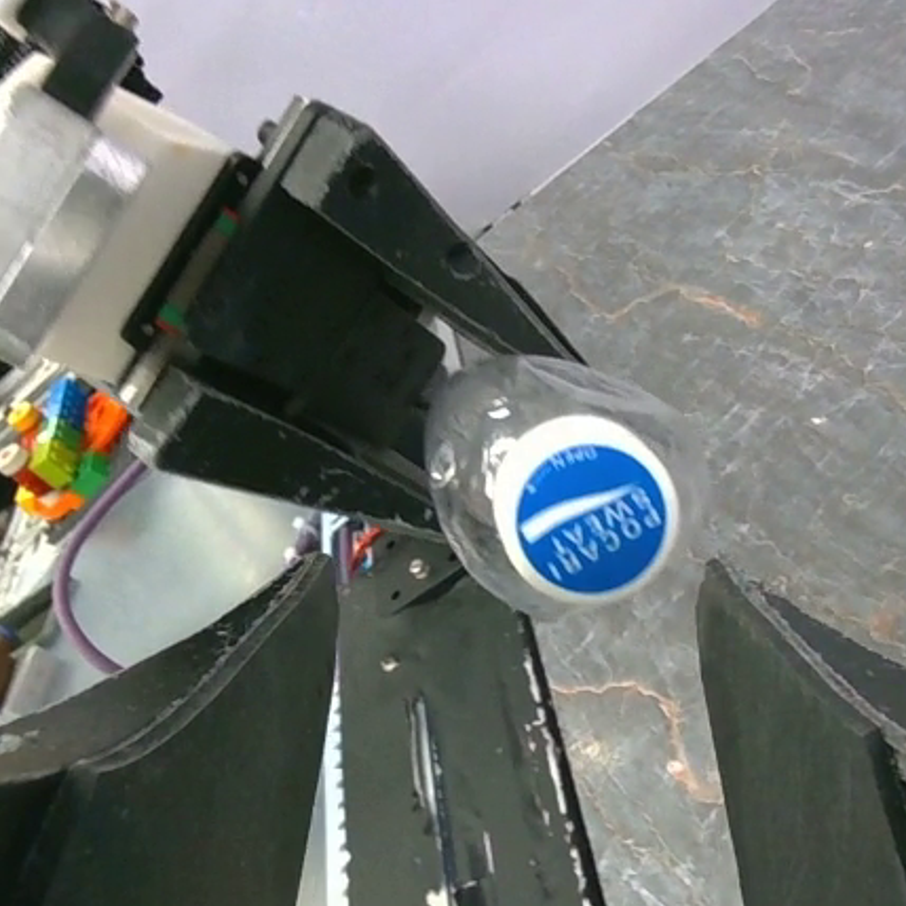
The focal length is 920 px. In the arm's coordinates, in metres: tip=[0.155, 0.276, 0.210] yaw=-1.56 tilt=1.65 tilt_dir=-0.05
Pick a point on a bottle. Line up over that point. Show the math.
Bottle: pixel (567, 465)
Where the gripper would land: (517, 570)
Offset right in the image ≈ 0.015 m
Offset up in the image ≈ 0.009 m
Image right, in the arm's axes = (cos(yaw), sin(yaw)) = (cos(-1.56), sin(-1.56)) = (0.011, -1.000)
Image up, in the arm's axes = (-sin(yaw), cos(yaw)) = (1.000, 0.011)
Move = offset right × image right + offset up × image up = 0.015 × (0.011, -1.000) + 0.009 × (1.000, 0.011) = (0.009, -0.015) m
Goal = tip + move = (0.155, 0.276) + (0.009, -0.015) = (0.164, 0.261) m
Distance to move = √(0.009² + (-0.015)²) = 0.017 m
Lined up before moving (within 0.02 m)? 0.017 < 0.02, so yes
